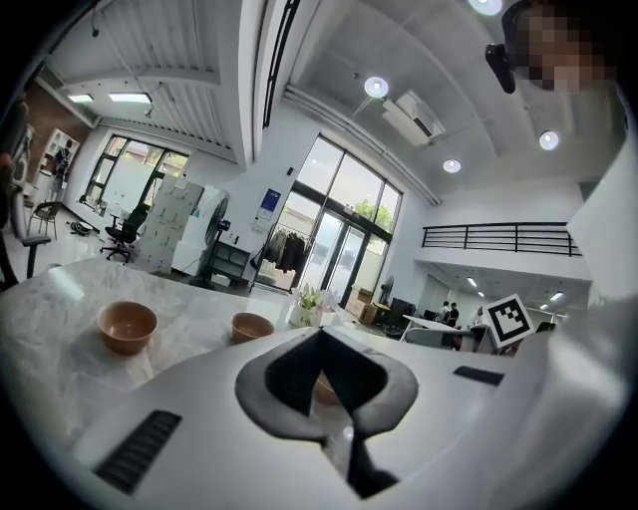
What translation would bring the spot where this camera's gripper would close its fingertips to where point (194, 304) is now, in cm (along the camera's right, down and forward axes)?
(-39.8, 10.1, 27.3)

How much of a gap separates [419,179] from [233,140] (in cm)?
541.8

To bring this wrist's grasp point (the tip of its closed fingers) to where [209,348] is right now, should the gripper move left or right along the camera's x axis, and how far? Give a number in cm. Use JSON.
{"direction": "left", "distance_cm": 24.8}

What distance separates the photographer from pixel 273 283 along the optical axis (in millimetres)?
3576

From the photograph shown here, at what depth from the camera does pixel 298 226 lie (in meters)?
3.67

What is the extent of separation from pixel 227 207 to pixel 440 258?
245.72 inches

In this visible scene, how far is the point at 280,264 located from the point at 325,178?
2611 millimetres

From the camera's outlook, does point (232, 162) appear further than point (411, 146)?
No

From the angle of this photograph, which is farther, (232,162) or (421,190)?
(421,190)

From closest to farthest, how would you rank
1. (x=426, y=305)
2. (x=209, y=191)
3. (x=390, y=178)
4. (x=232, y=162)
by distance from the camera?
(x=209, y=191), (x=232, y=162), (x=390, y=178), (x=426, y=305)

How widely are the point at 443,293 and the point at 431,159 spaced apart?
237.26 inches

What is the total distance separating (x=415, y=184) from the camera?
449.1 cm

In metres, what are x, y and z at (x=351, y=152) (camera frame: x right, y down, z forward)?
(0.984, -3.150, 4.059)

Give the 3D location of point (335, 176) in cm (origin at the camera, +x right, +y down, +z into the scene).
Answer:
(45.5, -221.5, 395.1)

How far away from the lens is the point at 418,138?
314.0 centimetres

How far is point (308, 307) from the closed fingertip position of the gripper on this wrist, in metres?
0.48

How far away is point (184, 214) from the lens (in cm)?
214.2

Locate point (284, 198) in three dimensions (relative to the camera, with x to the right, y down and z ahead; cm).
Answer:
(-78.2, -128.2, 324.3)

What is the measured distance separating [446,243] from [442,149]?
315.5cm

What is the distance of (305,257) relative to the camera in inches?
150.25

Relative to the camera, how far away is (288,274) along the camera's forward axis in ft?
12.16

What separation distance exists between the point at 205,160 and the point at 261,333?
3.86 m

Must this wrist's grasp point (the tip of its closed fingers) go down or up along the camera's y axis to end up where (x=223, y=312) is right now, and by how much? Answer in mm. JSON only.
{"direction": "down", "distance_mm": 133}

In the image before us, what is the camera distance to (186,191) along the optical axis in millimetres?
2124

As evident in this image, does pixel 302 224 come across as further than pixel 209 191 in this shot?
Yes

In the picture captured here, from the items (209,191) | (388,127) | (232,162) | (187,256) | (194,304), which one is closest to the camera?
(194,304)

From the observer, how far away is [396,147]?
4.19 metres
